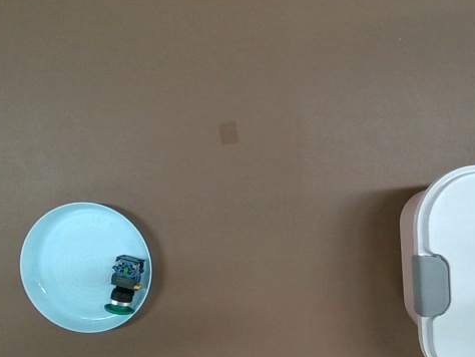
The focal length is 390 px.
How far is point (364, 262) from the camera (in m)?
0.549
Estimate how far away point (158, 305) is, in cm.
56.1
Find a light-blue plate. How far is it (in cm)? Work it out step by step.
Position in the image: (71, 248)
Opposite edges: (20, 267), (150, 267)
Span in pixels = 150 - 20 = 130 px
Actual span ≈ 18.3 cm
Distance = focal length × actual span / span in pixels = 390 × 18.3 / 130 = 54.9 cm
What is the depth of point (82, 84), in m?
0.531
